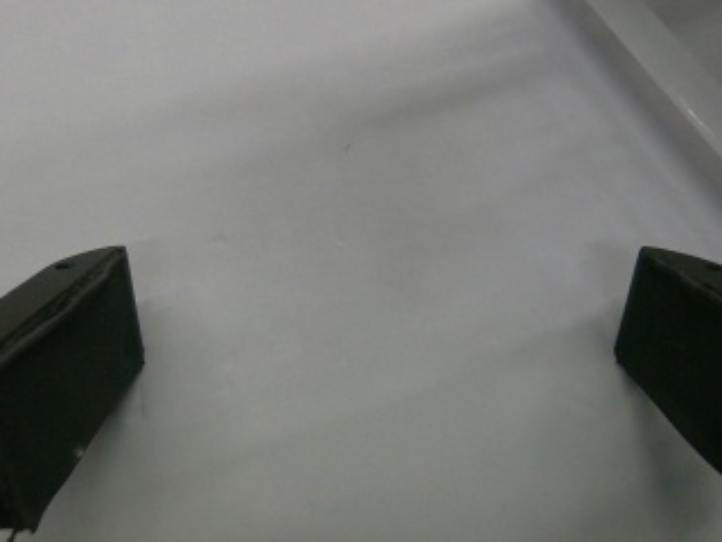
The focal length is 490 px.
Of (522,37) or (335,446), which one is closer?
(335,446)

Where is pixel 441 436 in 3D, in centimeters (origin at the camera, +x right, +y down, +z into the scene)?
(1.9, 4.1, 12.0)

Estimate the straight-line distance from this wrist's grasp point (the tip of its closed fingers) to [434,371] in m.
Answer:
0.026

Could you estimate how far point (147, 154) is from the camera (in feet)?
0.485

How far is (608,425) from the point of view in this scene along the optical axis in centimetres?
12.1

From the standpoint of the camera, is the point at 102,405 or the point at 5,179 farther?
the point at 5,179

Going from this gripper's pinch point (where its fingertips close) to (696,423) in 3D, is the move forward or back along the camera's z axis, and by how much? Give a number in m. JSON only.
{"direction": "back", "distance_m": 0.029}

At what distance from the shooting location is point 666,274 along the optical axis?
8.8 centimetres

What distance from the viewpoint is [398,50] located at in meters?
0.166

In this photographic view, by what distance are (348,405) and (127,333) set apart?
56mm

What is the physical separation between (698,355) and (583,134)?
9.3 cm

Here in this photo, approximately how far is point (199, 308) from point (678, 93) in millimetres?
160

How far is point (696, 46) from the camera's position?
164 mm

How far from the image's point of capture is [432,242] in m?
0.139

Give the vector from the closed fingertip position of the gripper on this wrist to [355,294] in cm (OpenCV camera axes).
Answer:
(-0.9, 0.0, 2.0)

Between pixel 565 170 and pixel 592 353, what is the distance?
56 mm

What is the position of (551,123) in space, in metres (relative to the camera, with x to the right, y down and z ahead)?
(0.060, -0.047, 0.156)

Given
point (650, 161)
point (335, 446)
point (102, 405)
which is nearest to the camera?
point (102, 405)

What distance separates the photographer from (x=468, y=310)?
0.433ft

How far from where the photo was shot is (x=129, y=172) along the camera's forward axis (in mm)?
145

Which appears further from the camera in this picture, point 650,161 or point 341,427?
point 650,161

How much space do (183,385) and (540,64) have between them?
5.89 inches

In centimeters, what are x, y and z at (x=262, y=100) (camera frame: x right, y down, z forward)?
(-3.2, -5.5, 15.6)

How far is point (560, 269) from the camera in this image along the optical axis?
137mm

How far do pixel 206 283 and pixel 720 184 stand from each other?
0.153m

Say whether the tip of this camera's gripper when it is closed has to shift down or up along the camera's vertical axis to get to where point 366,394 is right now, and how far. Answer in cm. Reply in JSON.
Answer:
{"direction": "down", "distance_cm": 2.5}

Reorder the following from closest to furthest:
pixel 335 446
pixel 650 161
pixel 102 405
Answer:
pixel 102 405 → pixel 335 446 → pixel 650 161
